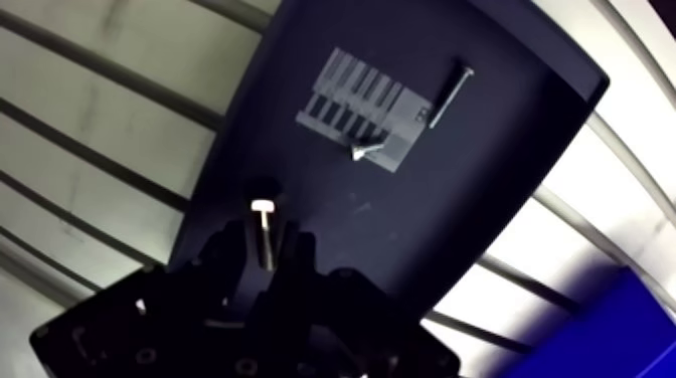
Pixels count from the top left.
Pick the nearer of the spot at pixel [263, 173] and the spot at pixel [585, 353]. spot at pixel [263, 173]
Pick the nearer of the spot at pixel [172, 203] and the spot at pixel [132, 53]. spot at pixel [132, 53]
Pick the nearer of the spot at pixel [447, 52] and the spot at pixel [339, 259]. spot at pixel [447, 52]
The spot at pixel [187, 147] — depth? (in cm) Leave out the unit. 17.4
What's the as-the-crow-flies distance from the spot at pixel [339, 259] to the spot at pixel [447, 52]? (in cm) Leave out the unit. 11.4
